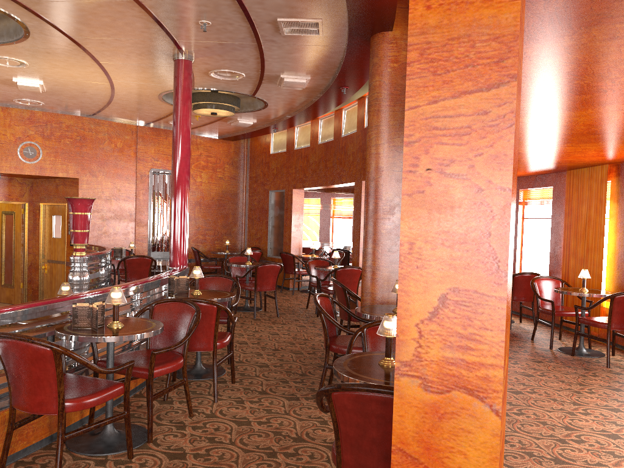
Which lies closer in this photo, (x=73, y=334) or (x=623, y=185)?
(x=73, y=334)

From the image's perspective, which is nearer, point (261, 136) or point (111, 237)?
point (111, 237)

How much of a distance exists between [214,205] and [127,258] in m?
3.93

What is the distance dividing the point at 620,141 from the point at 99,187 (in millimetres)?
8418

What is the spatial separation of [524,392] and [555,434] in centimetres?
94

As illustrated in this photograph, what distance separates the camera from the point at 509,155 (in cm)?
128

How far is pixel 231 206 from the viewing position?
40.1 ft

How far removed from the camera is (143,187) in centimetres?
1056

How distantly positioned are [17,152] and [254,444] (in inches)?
311

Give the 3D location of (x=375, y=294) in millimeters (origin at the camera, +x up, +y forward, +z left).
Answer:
(-485, 4990, -582)

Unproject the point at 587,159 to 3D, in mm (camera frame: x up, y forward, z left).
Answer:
(964, 6338, -3234)

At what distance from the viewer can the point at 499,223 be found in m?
1.29

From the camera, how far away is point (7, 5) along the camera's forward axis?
15.4 ft

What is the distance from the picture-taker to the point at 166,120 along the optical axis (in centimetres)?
1013

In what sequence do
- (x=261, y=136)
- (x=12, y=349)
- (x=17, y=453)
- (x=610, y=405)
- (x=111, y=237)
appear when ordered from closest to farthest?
(x=12, y=349), (x=17, y=453), (x=610, y=405), (x=111, y=237), (x=261, y=136)

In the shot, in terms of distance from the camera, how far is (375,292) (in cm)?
499

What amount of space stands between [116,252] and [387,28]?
6055mm

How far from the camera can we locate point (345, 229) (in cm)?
1181

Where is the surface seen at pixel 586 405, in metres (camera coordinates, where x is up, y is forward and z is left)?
(-1.33, 4.38, -2.22)

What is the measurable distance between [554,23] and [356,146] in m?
6.28

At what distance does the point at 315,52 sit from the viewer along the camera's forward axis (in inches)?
226

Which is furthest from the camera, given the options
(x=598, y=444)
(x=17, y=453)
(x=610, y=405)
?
(x=610, y=405)
